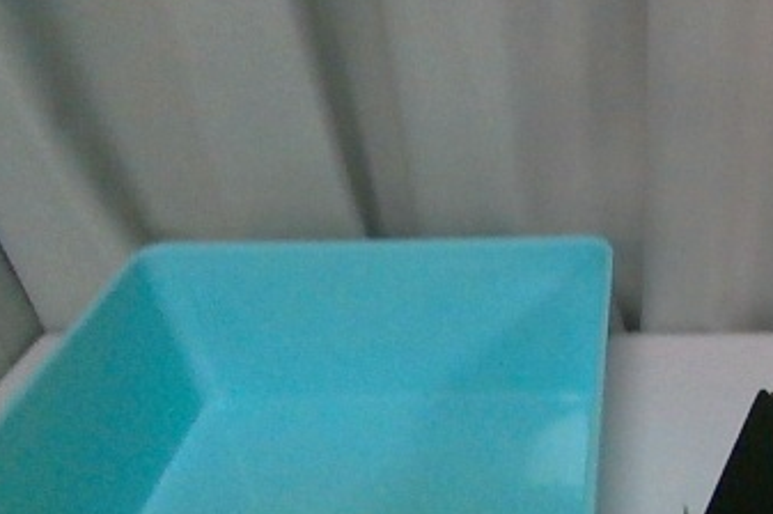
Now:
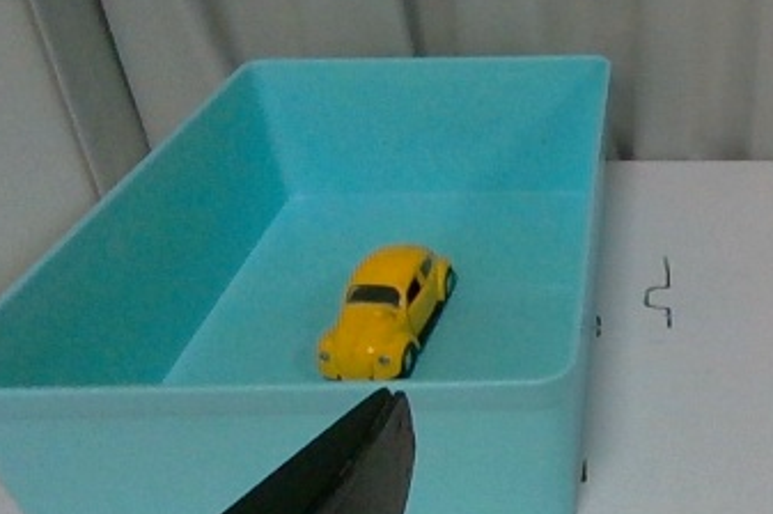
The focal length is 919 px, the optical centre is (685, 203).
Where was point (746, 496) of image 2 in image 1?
out of view
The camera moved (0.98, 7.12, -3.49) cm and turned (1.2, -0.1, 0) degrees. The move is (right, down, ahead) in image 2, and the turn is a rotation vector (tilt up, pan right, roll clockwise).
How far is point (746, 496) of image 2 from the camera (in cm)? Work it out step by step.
Same point in image 1: out of view, so can't triangulate
Depth by eye ≈ 42.2 cm
